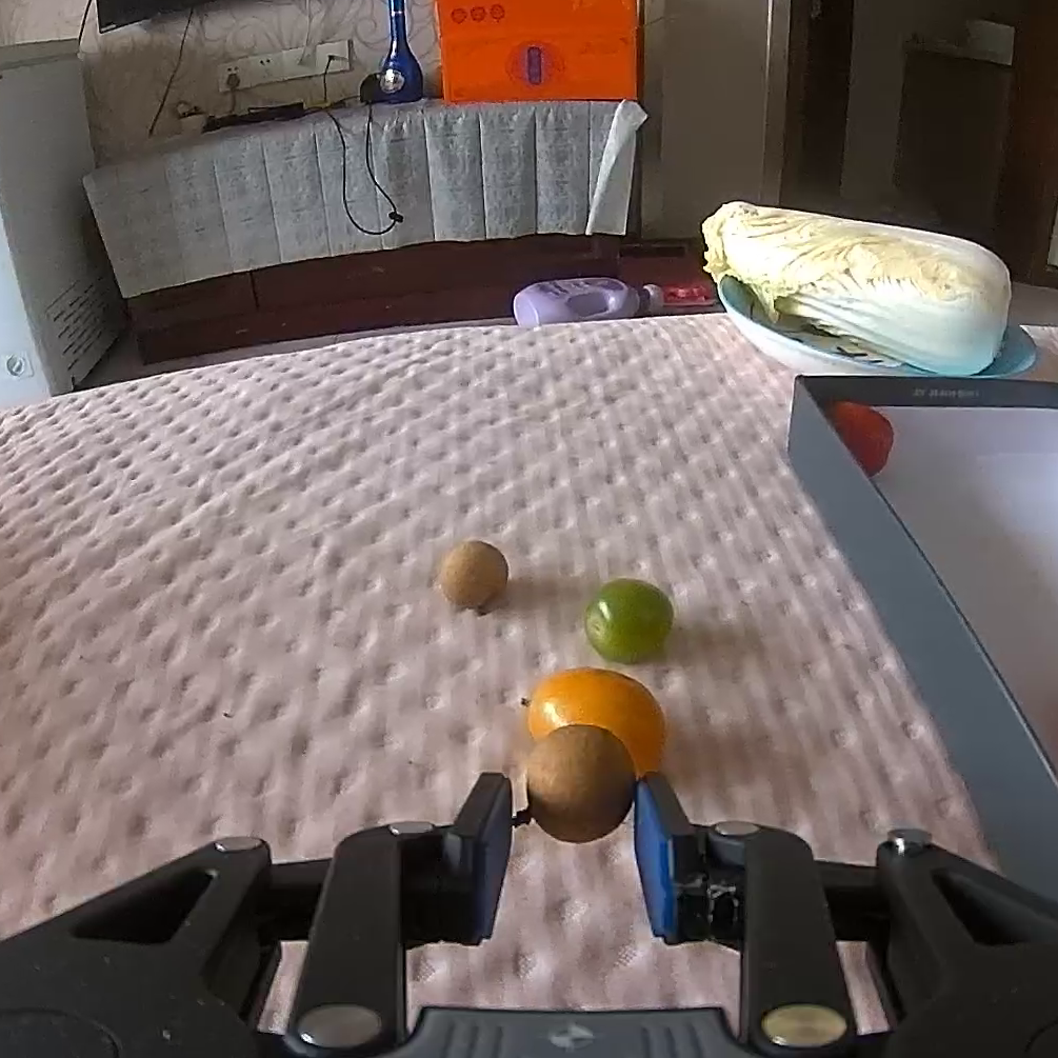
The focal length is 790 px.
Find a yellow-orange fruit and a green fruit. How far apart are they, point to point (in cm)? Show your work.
Yellow-orange fruit: pixel (592, 701), depth ≈ 21.3 cm
Green fruit: pixel (629, 621), depth ≈ 24.9 cm
Difference in the image plane ≈ 2.4 cm
Depth difference = 24.9 - 21.3 = 3.6 cm
Total distance = √(difference in the image plane² + depth difference²) = √(2.4² + 3.6²) = 4.3 cm
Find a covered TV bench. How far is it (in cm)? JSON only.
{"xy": [365, 191], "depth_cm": 144.6}
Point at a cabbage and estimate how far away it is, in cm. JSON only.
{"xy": [860, 285], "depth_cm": 40.5}
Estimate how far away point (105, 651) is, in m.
0.264
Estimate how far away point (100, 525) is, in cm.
32.6
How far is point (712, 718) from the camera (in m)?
0.241
